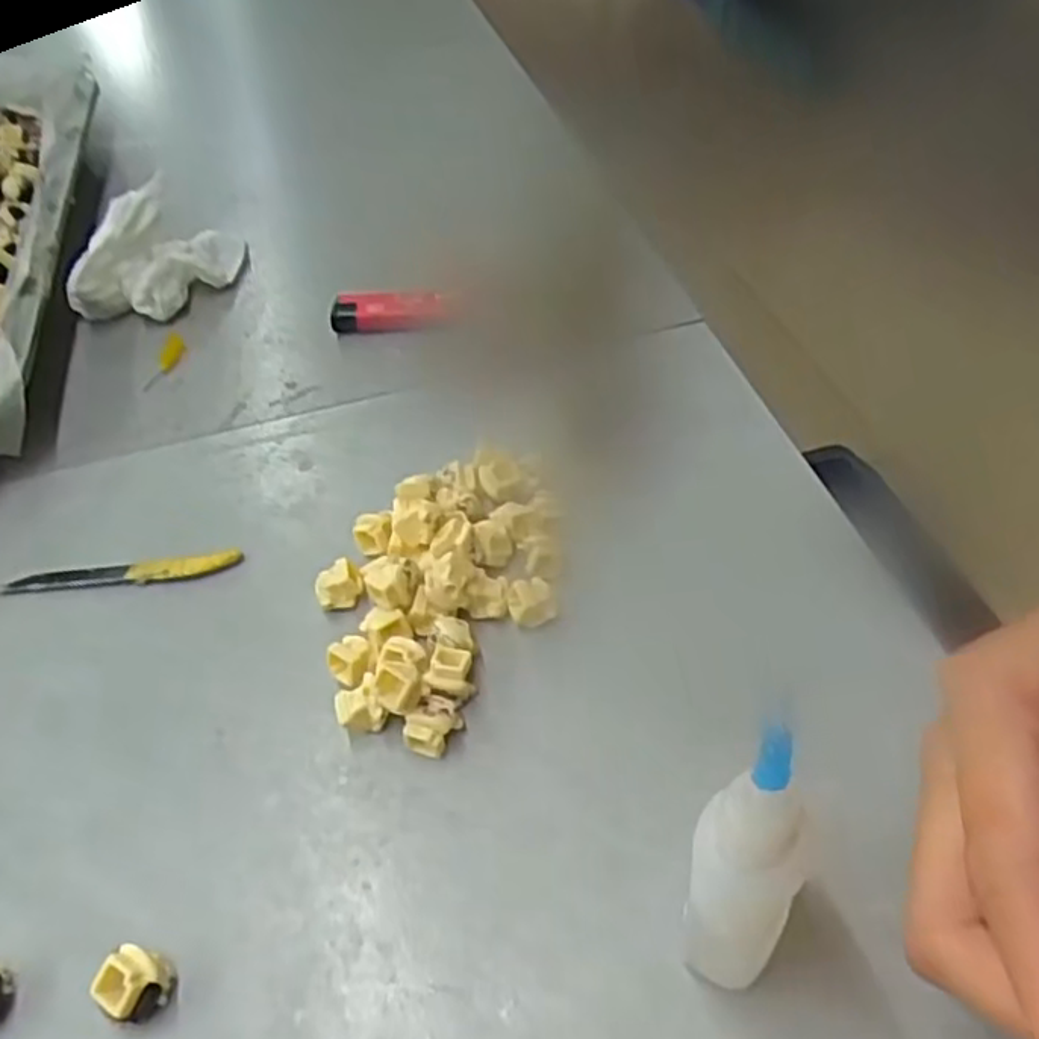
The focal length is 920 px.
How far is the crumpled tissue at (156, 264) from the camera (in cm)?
42.0
